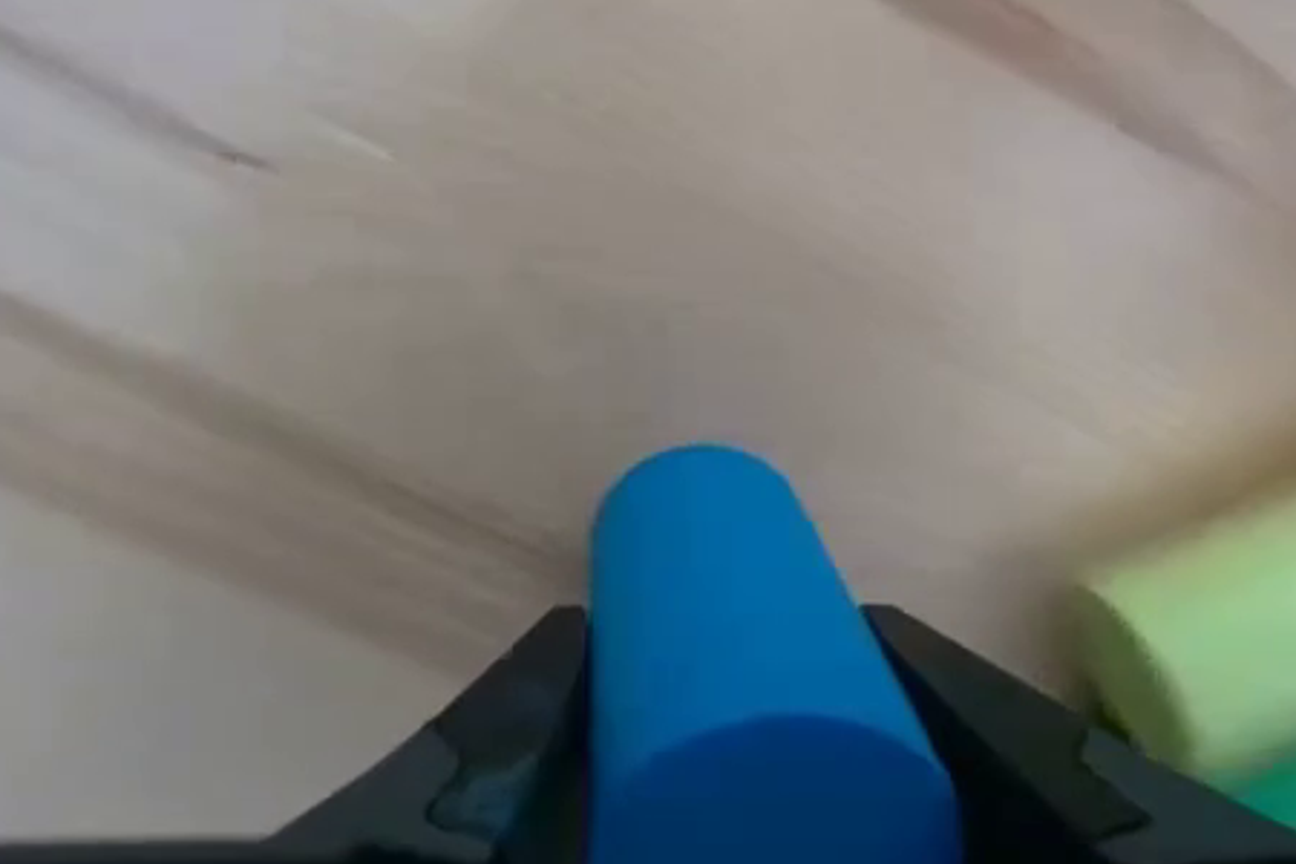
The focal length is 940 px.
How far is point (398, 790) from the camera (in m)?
0.062
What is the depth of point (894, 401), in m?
0.125
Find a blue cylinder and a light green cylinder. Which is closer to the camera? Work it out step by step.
Blue cylinder: at (776, 802), depth ≈ 7.2 cm
Light green cylinder: at (1288, 626), depth ≈ 11.3 cm
Compare the depths: 7.2 < 11.3
Closer: blue cylinder
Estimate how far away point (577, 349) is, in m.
0.119
